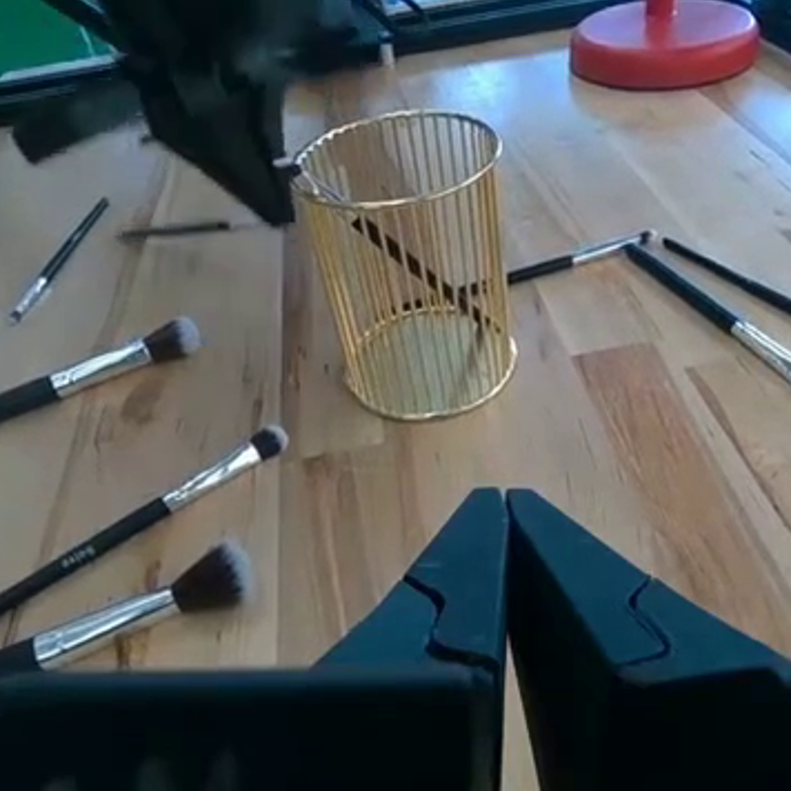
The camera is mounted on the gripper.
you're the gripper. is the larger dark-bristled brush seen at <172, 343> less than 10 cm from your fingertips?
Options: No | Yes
No

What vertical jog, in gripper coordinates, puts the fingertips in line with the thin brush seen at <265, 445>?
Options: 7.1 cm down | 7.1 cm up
7.1 cm down

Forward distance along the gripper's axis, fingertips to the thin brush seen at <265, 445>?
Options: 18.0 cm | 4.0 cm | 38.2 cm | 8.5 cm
18.0 cm

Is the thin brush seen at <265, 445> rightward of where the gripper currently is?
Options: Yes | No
No

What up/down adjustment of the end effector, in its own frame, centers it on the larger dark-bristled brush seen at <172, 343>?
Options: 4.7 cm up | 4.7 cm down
4.7 cm down

